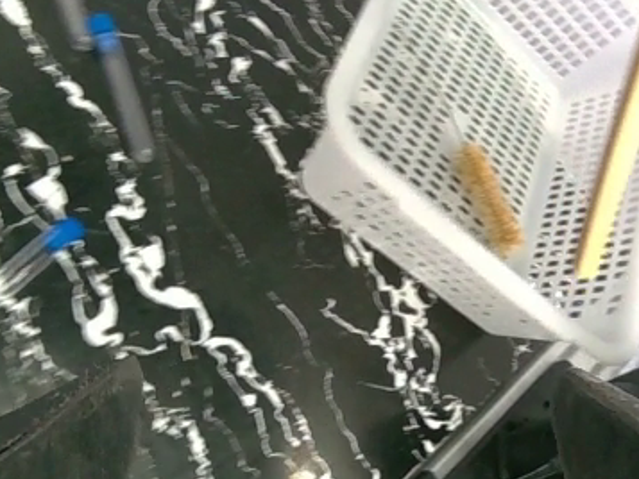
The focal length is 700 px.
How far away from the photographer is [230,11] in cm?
48.2

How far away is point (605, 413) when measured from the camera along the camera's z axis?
11.6 centimetres

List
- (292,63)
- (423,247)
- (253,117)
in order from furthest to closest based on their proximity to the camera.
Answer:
(292,63) → (253,117) → (423,247)

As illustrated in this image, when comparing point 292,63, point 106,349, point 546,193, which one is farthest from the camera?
point 546,193

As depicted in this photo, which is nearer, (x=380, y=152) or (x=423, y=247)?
(x=423, y=247)

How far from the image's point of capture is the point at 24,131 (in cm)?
38.0

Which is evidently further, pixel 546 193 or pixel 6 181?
pixel 546 193

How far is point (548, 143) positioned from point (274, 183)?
0.957 feet

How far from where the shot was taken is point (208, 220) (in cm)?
42.2

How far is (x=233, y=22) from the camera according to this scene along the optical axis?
18.93 inches

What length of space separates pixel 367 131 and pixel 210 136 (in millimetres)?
124

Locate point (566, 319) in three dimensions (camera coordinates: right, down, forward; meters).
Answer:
(0.147, 0.047, 0.406)

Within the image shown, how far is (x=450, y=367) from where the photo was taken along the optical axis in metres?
0.487

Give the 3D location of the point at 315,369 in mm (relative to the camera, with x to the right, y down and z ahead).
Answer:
(-2, 80, 429)

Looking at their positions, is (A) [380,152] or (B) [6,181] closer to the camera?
(B) [6,181]

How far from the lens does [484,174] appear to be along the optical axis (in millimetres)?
535

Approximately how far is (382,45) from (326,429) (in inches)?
11.66

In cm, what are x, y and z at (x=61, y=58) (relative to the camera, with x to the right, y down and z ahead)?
(-14.3, -10.1, 40.6)

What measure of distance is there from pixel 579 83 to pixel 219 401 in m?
0.457

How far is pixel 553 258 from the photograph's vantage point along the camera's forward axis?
0.533 meters

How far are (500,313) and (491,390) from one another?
0.075 metres

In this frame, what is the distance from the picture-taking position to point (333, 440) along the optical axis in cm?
41.9

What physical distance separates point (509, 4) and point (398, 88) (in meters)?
0.159
